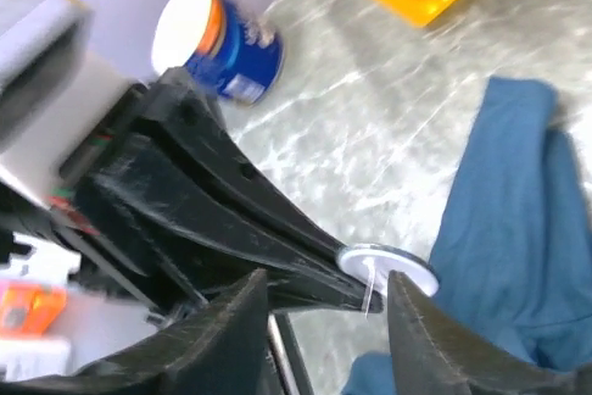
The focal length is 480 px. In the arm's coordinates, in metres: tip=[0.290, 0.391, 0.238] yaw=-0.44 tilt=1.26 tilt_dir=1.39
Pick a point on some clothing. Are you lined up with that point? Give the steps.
Clothing: at (562, 295)
Spot straight below the gripper: (532, 324)
Error right in the image: about 0.018 m
Error up in the image: about 0.016 m
Image right, in the arm's axes = (cos(yaw), sin(yaw)) = (cos(-0.44), sin(-0.44)) = (0.905, -0.426)
Image up, in the arm's axes = (-sin(yaw), cos(yaw)) = (0.426, 0.905)
Move = error right * image right + error up * image up = 0.018 * (0.905, -0.426) + 0.016 * (0.426, 0.905) = (0.023, 0.007) m
New position = tip + move = (0.290, 0.391) + (0.023, 0.007) = (0.313, 0.398) m
Distance to move = sqrt(0.023^2 + 0.007^2) = 0.024 m
Lined up (within 0.02 m)? 0.024 >= 0.02, so no
